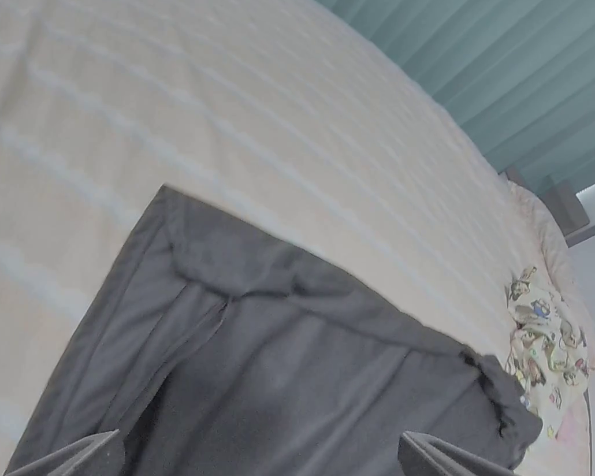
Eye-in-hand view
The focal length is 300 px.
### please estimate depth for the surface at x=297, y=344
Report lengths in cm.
22.4 cm.

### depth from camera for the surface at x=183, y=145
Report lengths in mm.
I'd estimate 262 mm.

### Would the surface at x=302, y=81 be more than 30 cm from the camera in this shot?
yes

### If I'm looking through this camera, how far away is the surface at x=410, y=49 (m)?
About 1.248 m.

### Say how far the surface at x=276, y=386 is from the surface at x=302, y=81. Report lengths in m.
About 0.452 m.

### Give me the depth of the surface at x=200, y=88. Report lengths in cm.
It's roughly 31.8 cm from the lens.

